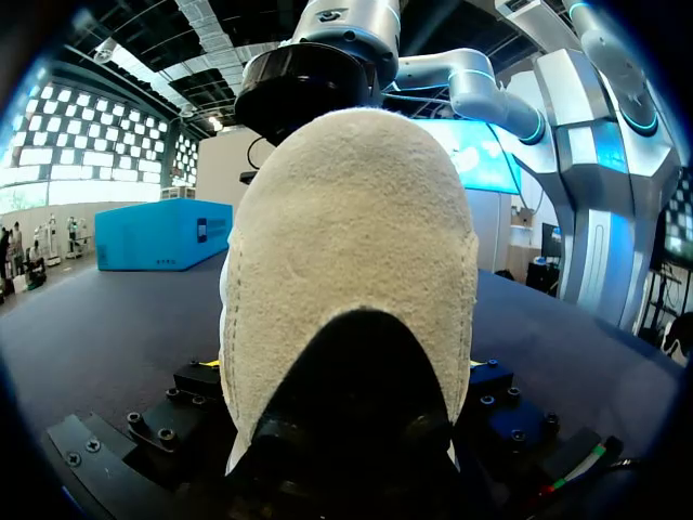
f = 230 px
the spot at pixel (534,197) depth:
2175mm
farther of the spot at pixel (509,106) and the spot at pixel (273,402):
the spot at pixel (509,106)
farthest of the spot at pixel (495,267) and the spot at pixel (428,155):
the spot at pixel (495,267)
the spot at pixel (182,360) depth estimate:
127mm
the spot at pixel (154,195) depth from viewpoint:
3999mm
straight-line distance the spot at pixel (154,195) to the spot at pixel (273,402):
6363mm
